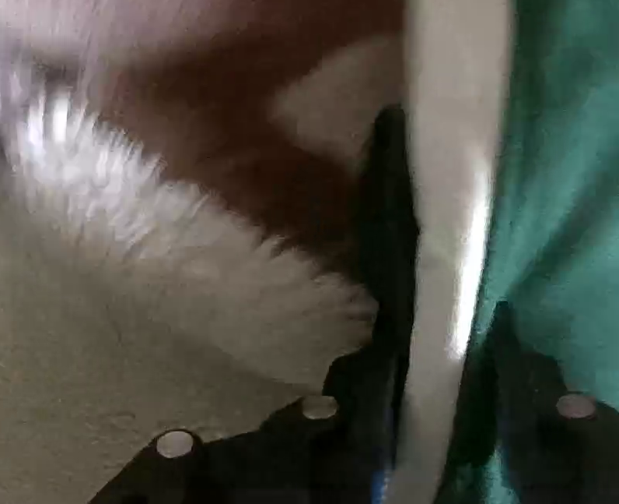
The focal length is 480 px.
Query: how far the point at (598, 159) from the surface at (321, 202)
Answer in cm. Return JSON.
Result: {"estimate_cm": 9.8}
Query: The surface at (347, 223) is how far from the camera (cm)? Return JSON.
Result: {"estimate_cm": 18.0}
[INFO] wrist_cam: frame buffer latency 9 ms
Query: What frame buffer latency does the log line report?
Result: The log line reports a frame buffer latency of 9 ms.
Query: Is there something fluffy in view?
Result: Yes, there is.
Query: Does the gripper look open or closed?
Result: It looks at least partly open.
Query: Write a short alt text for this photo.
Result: A blurry close-up of dark gripper fingers near a pale strip, fluffy whitish material and a green surface.
Query: Estimate the camera's range to the point at (598, 159). Answer in cm. Return JSON.
Result: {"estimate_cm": 11.3}
Query: Judging by depth only, is the surface at (46, 371) nearer to the viewer than the surface at (297, 21)? Return JSON.
Result: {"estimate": true}
